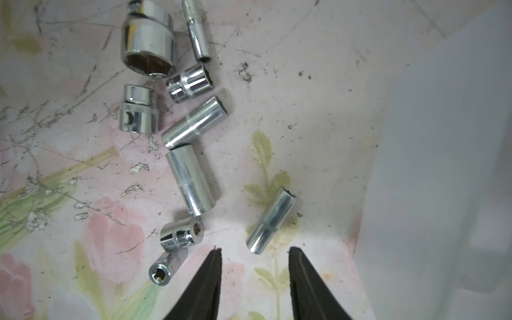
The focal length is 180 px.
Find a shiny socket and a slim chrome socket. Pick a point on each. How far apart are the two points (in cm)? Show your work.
Shiny socket: at (271, 220), depth ≈ 12.9 cm
Slim chrome socket: at (182, 159), depth ≈ 12.4 cm
Offset in the image plane ≈ 7.4 cm
Depth offset = 12.9 - 12.4 = 0.5 cm
Straight-line distance = sqrt(offset in the image plane^2 + depth offset^2) = sqrt(7.4^2 + 0.5^2) = 7.4 cm
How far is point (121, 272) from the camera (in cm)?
16.1
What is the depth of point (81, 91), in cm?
14.6
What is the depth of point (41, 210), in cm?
16.4
